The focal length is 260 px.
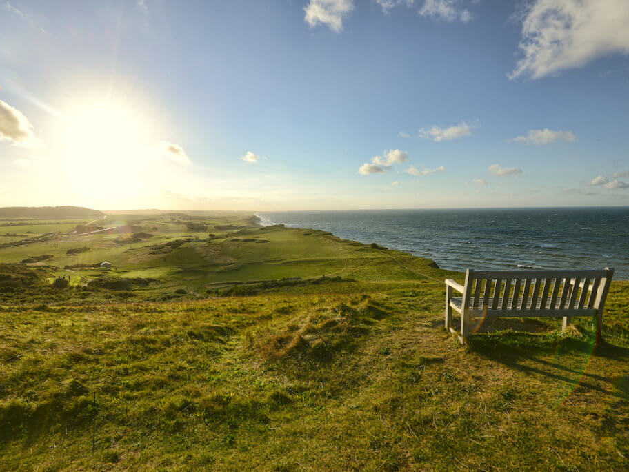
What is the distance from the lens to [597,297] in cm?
716

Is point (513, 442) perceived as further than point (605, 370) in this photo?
No

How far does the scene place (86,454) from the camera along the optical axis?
4.20 m

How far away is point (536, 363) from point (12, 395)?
11594 mm

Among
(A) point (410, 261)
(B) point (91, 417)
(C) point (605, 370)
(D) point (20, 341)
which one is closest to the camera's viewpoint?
(B) point (91, 417)

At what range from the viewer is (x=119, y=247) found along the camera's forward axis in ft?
251

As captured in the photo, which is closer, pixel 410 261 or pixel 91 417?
pixel 91 417

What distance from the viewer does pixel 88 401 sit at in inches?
211

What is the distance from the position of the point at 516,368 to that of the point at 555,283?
2.44 m

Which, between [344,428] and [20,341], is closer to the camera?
[344,428]

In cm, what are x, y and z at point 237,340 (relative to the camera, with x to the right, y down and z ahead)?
(-276, 375, 926)

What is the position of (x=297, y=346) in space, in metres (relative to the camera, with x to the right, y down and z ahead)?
(-0.51, 3.23, 7.64)

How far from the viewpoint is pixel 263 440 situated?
4513 mm

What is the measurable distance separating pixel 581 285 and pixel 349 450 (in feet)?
25.6

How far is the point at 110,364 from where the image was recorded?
6936mm

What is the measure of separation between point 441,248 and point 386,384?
65.7 metres

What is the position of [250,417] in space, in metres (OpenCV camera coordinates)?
(-1.29, 3.60, 5.16)

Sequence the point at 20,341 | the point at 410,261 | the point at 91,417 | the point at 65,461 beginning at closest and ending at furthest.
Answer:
the point at 65,461 → the point at 91,417 → the point at 20,341 → the point at 410,261

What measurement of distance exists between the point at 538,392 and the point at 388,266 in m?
31.8

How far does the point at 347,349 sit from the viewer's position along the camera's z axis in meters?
7.50

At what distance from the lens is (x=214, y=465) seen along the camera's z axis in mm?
3972

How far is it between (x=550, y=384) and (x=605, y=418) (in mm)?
1047

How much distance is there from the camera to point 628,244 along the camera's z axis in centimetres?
6518
